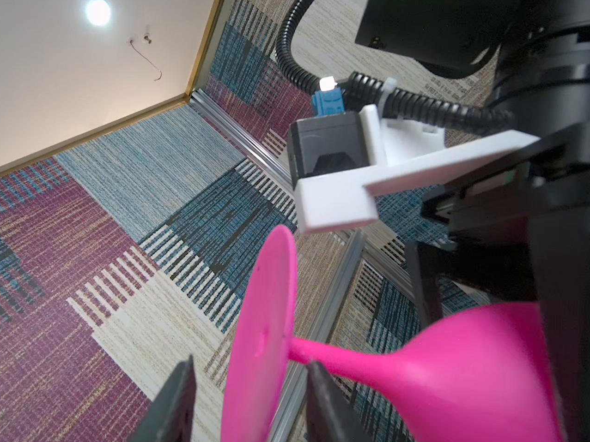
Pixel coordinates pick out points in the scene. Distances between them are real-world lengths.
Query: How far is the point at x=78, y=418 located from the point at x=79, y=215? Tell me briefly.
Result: 0.284m
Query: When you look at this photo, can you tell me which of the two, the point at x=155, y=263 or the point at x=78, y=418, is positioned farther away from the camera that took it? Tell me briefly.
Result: Farther: the point at x=155, y=263
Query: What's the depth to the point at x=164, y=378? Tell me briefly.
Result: The depth is 0.448m.
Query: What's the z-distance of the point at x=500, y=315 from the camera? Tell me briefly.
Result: The camera is 0.125m from the point at x=500, y=315.
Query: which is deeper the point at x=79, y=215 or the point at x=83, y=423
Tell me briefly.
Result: Probably the point at x=79, y=215.
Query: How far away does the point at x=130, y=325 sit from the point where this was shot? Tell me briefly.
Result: Depth: 0.452m.
